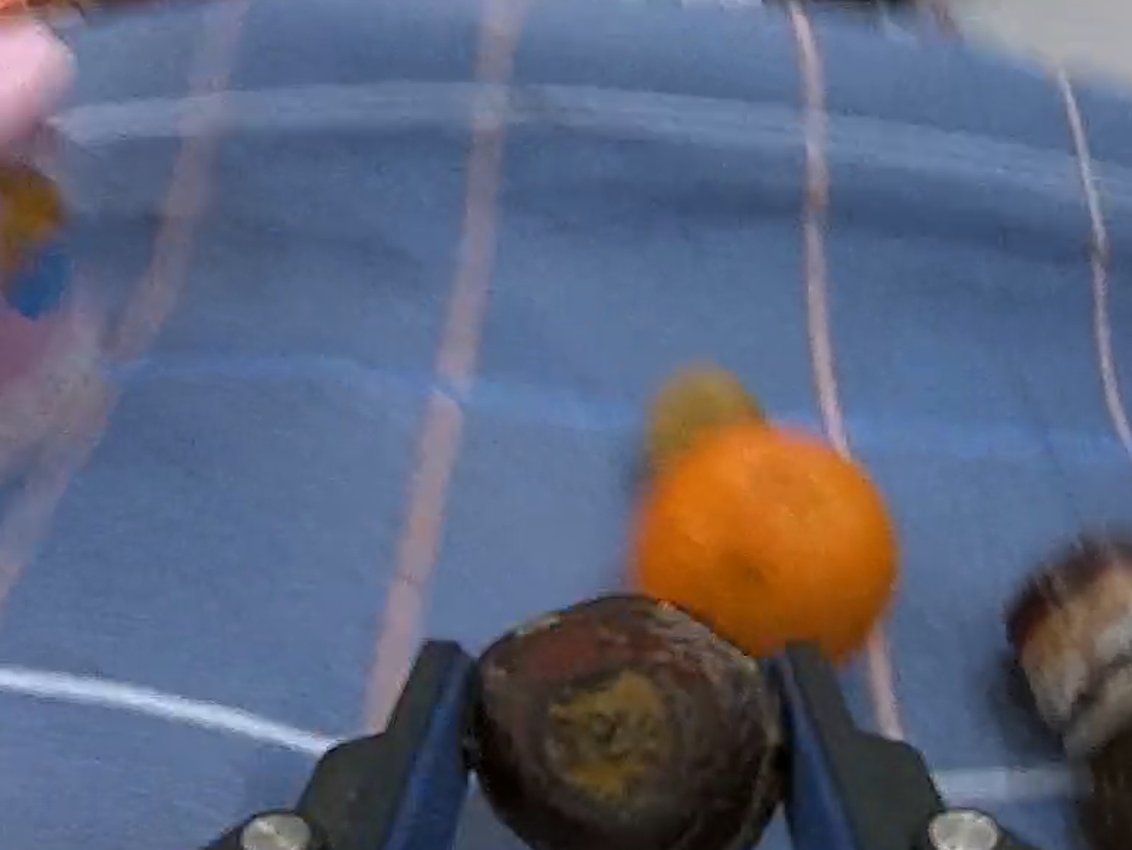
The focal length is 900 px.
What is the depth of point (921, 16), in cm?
132.7
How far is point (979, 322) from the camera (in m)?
0.23
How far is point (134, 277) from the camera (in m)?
0.22
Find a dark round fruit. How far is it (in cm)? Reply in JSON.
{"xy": [628, 781], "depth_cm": 10.0}
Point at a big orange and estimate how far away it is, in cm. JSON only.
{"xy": [763, 538], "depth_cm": 13.9}
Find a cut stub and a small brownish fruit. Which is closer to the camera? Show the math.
Cut stub: pixel (1101, 638), depth ≈ 13.8 cm
Small brownish fruit: pixel (699, 403), depth ≈ 18.0 cm
Compare the depths: 13.8 < 18.0
Closer: cut stub
